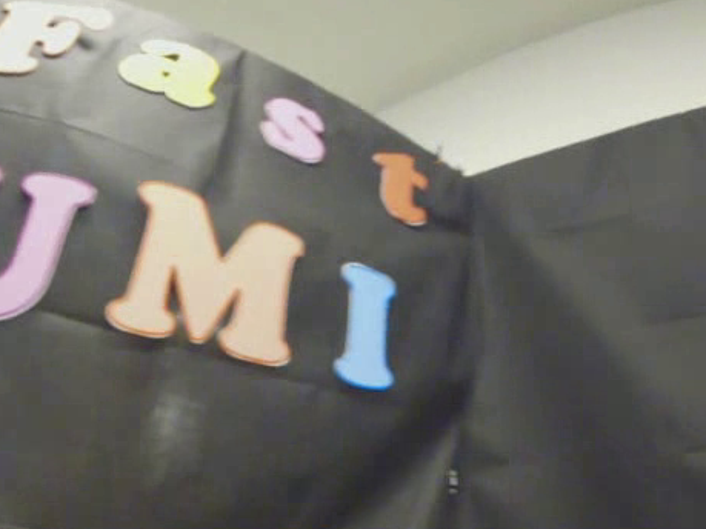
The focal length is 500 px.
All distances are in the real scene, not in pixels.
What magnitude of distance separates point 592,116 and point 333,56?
50.26 inches

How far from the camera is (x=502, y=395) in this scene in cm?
109.8

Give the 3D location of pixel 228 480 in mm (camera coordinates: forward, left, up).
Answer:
(671, 182, -368)

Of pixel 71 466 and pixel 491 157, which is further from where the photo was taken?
pixel 491 157

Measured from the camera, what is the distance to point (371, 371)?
0.939m

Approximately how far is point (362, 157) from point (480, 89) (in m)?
1.463

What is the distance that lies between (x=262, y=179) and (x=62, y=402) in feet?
2.011

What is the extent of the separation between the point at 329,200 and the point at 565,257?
594 mm

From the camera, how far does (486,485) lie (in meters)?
0.981

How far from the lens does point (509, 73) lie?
2.268 m

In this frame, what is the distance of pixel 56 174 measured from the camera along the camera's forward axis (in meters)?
0.710

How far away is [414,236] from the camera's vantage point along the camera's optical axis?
122.5 centimetres

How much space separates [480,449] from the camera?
40.87 inches

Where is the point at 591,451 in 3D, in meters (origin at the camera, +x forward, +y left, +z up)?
(0.899, -0.514, -0.408)

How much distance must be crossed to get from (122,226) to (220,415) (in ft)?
1.238

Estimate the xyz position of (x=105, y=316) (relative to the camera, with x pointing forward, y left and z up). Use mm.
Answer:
(661, 355, -75)

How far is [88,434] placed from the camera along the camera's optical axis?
572mm

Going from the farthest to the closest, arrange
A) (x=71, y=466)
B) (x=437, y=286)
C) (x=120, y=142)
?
(x=437, y=286) → (x=120, y=142) → (x=71, y=466)

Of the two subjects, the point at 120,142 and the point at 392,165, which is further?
the point at 392,165

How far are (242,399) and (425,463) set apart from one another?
44.8 cm

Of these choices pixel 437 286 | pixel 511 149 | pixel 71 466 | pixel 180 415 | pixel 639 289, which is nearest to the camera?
pixel 71 466

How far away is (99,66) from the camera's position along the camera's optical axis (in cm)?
85.8

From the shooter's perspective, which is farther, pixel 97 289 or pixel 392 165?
pixel 392 165
